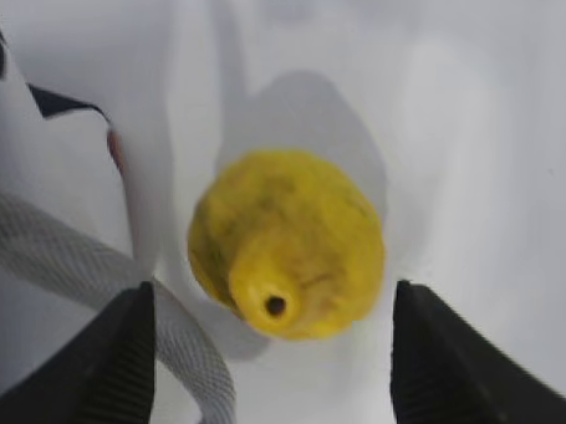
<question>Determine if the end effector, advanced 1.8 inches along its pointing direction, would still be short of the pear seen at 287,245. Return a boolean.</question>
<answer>True</answer>
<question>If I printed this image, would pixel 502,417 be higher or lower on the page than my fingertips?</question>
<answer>Lower</answer>
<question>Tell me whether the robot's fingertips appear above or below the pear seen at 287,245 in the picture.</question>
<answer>Below</answer>
